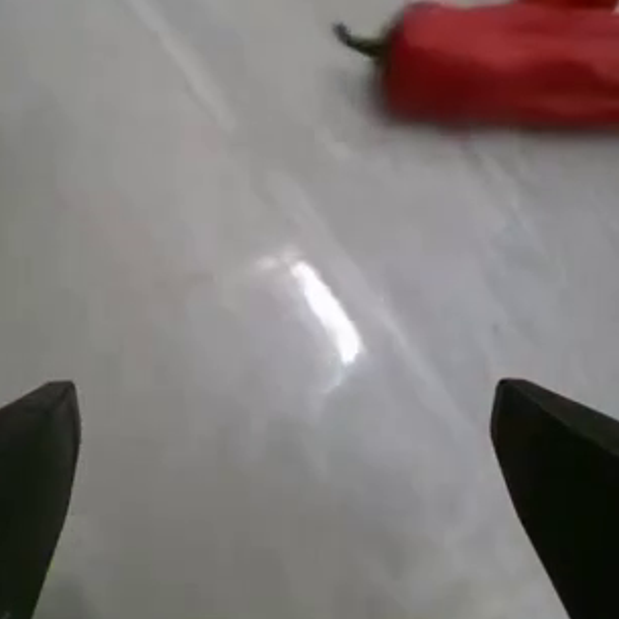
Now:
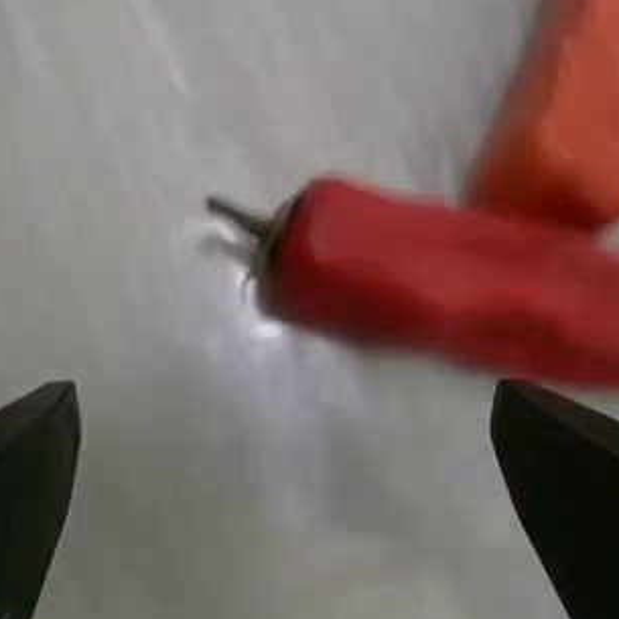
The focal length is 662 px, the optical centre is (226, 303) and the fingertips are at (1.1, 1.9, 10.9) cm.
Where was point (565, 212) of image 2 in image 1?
out of view
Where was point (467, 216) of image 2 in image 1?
[517, 7]
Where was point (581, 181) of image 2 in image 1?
out of view
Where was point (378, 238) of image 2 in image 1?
[457, 36]
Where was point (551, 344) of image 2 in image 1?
[591, 82]
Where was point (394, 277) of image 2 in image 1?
[473, 58]
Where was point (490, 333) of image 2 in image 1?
[547, 86]
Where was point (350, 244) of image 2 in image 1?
[439, 40]
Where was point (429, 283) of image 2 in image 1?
[498, 57]
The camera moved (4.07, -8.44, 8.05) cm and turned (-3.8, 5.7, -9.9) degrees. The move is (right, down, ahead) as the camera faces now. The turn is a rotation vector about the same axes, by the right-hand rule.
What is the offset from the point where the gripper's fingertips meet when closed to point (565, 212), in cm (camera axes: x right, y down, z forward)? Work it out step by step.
Match in image 1: out of view, so can't triangulate
Depth ≈ 16.8 cm
Right of the camera = (x - centre x) × depth / focal length = (565 - 226) × 16.8 / 662 = 8.6 cm
Down from the camera = (y - centre y) × depth / focal length = (212 - 303) × 16.8 / 662 = -2.3 cm
Offset = (right, down, depth) - fingertips = (8.6, -2.3, 16.8) - (1.1, 1.9, 10.9) = (7.5, -4.2, 5.9) cm
Between the fingers? no
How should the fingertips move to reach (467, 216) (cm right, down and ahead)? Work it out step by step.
Match in image 1: (517, 7)
Lens distortion: small
Corrected for the turn = (517, 7) rotated by (3.8, -5.7, 9.9) degrees = (498, 16)
Disparity in y = 16 - 216 = -200 px
Pixels from centre = 16 - 303 = -287 px
Depth = (focal length × move down - pixels from centre × move ahead) / disparity = (662 × (-8.44) - (-287) × 8.05) / (-200) = (-5587.28 - (-2310.35)) / (-200) = -3276.93 / (-200) = 16.4 cm
Right of the camera = (x - centre x) × depth / focal length = (467 - 226) × 16.4 / 662 = 6.0 cm
Down from the camera = (y - centre y) × depth / focal length = (216 - 303) × 16.4 / 662 = -2.2 cm
Offset = (right, down, depth) - fingertips = (6.0, -2.2, 16.4) - (1.1, 1.9, 10.9) = (4.9, -4.1, 5.5) cm
Between the fingers? no
